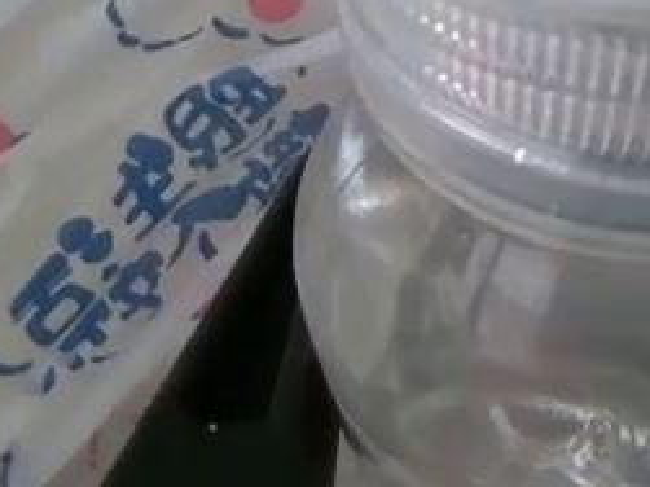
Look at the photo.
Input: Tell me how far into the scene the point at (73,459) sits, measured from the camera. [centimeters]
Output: 20.1 cm
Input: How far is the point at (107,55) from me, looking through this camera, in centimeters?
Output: 18.8 cm
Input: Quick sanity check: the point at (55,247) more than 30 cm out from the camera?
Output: no
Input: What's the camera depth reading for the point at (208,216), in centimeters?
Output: 20.0 cm
